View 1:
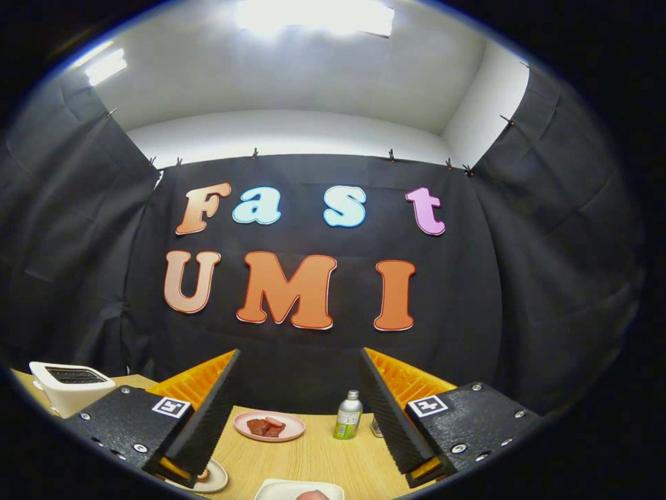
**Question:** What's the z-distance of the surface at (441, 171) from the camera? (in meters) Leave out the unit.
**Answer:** 1.34

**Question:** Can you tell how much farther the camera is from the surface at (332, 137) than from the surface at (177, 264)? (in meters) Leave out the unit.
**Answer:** 0.82

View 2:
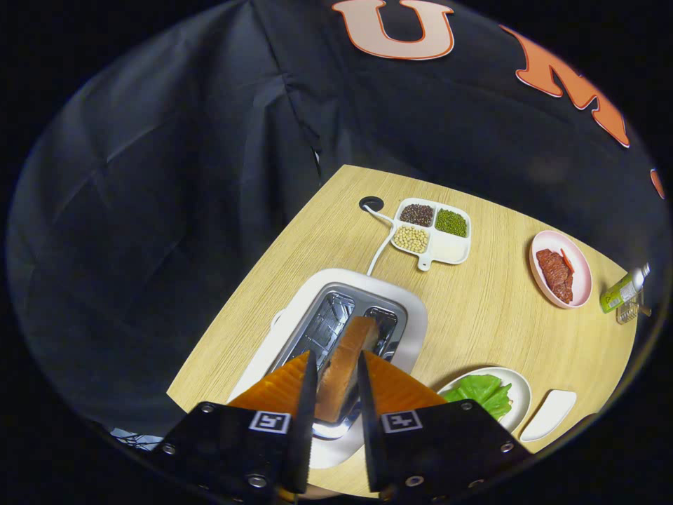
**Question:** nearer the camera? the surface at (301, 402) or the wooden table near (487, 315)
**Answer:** surface at (301, 402)

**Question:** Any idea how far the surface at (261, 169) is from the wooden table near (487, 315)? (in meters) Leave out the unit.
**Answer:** 0.83

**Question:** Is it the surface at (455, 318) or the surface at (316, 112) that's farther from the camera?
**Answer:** surface at (316, 112)

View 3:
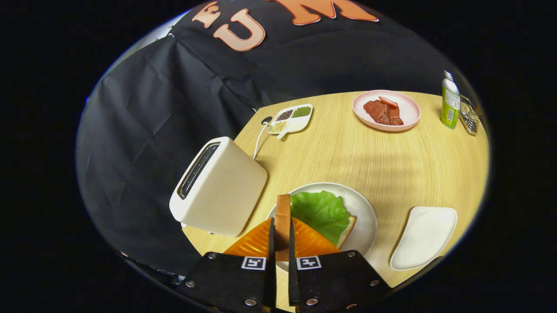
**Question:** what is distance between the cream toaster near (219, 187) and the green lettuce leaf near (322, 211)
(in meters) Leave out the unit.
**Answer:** 0.19

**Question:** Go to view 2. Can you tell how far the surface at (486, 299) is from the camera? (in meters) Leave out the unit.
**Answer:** 0.33

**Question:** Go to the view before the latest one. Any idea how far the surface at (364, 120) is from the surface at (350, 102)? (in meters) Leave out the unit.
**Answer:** 0.09

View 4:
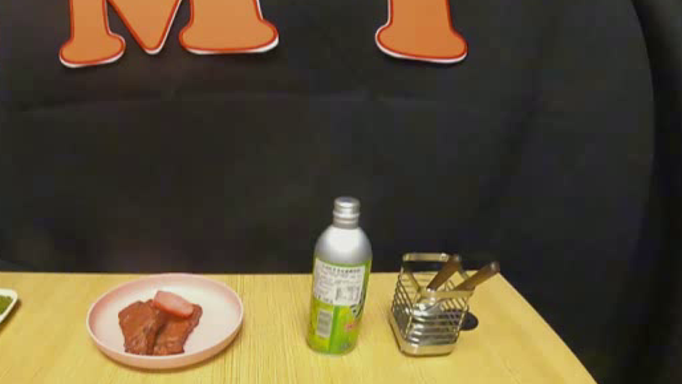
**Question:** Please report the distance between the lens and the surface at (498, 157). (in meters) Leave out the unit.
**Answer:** 0.76

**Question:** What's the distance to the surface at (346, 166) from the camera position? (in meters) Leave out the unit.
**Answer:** 0.73

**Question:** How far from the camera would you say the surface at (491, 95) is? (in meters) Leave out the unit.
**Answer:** 0.73

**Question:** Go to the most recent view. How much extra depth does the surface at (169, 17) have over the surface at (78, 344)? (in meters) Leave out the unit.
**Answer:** 0.20

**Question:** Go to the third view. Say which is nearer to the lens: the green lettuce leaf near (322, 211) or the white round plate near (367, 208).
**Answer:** white round plate

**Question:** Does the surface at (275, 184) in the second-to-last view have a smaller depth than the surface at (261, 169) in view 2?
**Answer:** Yes.

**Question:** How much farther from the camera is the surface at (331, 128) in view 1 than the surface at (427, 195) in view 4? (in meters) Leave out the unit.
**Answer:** 1.06

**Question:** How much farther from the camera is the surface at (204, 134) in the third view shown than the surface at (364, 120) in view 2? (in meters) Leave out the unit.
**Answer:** 0.23

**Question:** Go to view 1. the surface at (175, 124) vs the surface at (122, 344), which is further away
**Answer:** surface at (175, 124)

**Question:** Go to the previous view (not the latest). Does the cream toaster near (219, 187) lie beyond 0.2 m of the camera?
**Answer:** Yes.

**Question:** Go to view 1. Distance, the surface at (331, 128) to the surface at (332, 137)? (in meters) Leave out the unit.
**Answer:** 0.18

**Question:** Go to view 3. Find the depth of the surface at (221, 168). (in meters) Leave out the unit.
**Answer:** 0.25

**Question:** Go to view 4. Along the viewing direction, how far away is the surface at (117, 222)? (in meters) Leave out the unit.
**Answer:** 0.73

